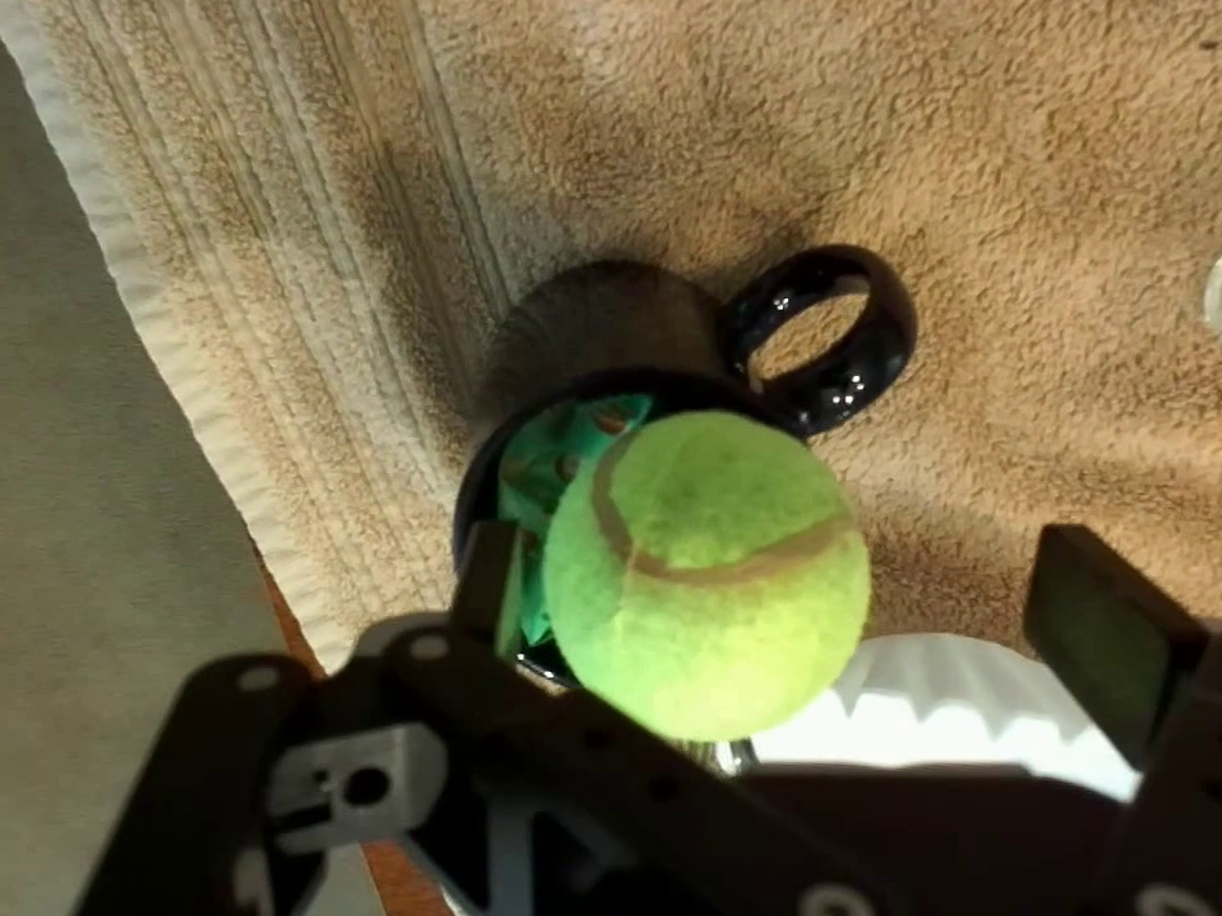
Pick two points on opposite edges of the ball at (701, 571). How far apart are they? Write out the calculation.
Real size ≈ 5.9 cm
Endpoints: (599, 456), (814, 698)
Size in the image = √((814 - 599)² + (698 - 456)²) = 324 px
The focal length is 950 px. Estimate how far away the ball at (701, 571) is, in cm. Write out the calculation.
Depth = focal length · real size / size in the image = 950 · 5.9 / 324 = 17.3 cm
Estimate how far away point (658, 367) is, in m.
0.19
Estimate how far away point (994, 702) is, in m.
0.25
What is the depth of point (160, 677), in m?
1.28
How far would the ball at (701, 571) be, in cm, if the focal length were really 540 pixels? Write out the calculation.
Depth = focal length · real size / size in the image = 540 · 5.9 / 324 = 9.8 cm
